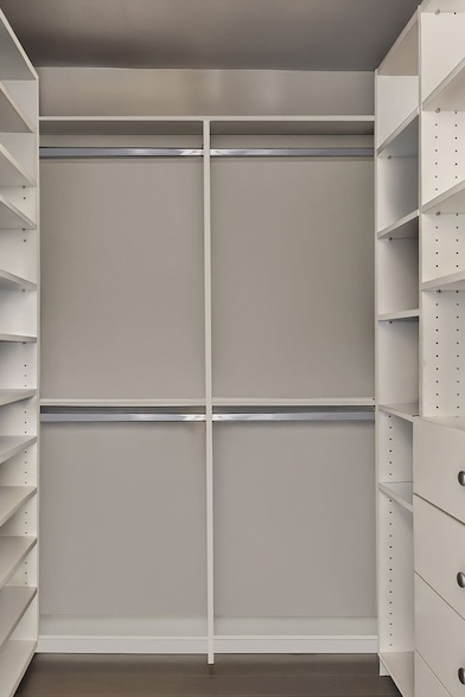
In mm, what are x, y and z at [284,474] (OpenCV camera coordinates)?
(208, 516, 3181)

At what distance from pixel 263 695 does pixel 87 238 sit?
1870 millimetres

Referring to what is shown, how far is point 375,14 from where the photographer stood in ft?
9.41

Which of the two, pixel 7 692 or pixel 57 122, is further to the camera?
pixel 57 122

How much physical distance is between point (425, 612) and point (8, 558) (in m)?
1.34

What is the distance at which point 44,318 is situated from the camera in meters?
3.15

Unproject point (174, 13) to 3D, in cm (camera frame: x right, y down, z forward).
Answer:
(-21, -120, 278)

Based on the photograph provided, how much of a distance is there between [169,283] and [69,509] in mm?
1006

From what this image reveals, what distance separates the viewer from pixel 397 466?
2.93 metres

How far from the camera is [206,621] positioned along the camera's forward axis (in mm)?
3137

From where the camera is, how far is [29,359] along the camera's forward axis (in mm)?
2926

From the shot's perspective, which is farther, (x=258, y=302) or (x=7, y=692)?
(x=258, y=302)

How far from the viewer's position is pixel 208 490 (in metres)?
3.03

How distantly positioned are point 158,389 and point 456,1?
1.74 meters

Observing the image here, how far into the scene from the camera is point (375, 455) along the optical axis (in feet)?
10.4

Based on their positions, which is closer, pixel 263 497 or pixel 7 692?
pixel 7 692

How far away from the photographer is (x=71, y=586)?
3.11 m

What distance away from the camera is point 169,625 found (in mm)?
3146

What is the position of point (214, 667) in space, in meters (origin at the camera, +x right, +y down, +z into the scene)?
(-0.07, 1.25, 3.01)

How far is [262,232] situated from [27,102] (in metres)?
1.05

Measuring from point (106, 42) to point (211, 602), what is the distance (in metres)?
2.23
